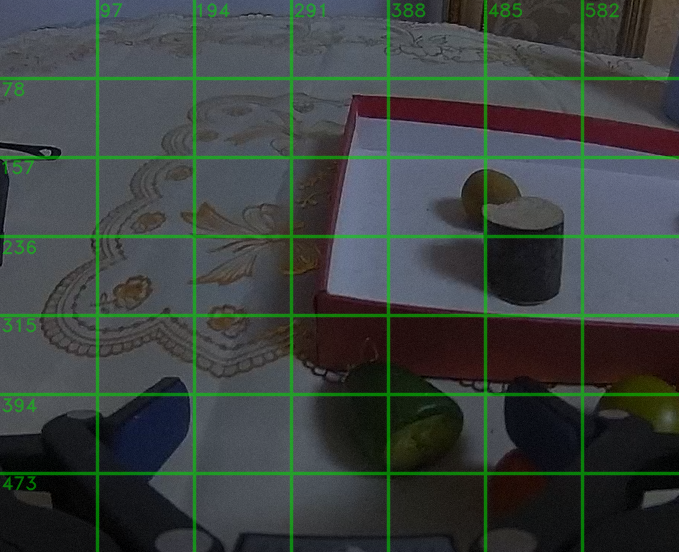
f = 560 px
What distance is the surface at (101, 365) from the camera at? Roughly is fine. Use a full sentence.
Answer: The surface at (101, 365) has a depth from the camera of 0.19 meters.
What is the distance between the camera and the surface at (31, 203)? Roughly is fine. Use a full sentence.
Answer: From the viewpoint of this photo, the surface at (31, 203) is 0.28 meters away.
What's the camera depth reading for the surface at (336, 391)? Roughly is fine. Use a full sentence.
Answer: From the viewpoint of this photo, the surface at (336, 391) is 0.18 meters away.
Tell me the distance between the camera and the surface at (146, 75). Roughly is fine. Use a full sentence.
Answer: From the lens, the surface at (146, 75) is about 0.45 meters away.
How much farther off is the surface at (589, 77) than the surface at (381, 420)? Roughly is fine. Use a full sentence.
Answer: The surface at (589, 77) sits deeper in the scene than the surface at (381, 420), by 0.36 meters.
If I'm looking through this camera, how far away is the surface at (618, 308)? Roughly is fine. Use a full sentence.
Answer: The range from the camera to the surface at (618, 308) is 0.22 meters.
